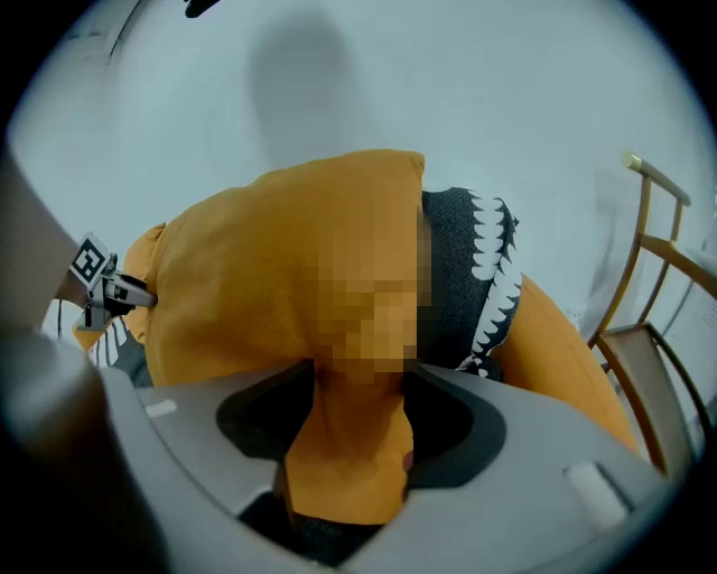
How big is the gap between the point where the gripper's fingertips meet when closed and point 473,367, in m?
0.184

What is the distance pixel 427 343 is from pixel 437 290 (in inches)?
3.05

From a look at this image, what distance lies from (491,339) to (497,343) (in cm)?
1.1

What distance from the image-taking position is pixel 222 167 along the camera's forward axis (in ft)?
0.931

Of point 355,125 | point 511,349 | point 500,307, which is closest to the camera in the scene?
point 511,349

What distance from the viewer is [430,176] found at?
0.729 ft

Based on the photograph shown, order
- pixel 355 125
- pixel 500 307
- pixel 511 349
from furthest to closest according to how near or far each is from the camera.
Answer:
pixel 355 125 → pixel 500 307 → pixel 511 349

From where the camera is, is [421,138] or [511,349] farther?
[421,138]

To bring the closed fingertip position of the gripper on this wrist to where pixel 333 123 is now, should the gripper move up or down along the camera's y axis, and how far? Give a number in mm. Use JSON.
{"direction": "up", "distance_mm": 304}

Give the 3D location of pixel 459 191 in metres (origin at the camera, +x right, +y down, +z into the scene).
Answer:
(0.139, -0.124, 0.196)

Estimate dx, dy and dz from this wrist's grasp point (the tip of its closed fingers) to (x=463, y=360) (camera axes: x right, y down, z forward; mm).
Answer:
(160, 63, 105)

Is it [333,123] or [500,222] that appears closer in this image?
[500,222]

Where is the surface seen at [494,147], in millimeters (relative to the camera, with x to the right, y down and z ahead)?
(203, -200, 171)

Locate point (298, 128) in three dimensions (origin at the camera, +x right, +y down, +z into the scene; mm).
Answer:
(-103, -263, 223)

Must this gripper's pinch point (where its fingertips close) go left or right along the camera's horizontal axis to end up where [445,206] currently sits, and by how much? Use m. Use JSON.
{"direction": "right", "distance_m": 0.121}

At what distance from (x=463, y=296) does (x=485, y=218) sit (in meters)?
0.107

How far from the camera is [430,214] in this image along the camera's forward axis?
20.5cm

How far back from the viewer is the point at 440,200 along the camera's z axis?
201 mm

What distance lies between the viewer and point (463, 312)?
20.5 cm

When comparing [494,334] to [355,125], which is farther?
[355,125]

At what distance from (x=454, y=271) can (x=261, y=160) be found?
0.390 metres

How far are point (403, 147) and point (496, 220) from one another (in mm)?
168

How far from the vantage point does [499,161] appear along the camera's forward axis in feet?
0.590

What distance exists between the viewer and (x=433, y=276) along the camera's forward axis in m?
0.210

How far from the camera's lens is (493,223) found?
17.9 cm

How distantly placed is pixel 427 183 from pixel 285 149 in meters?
0.254

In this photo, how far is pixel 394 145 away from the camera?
21.1 cm
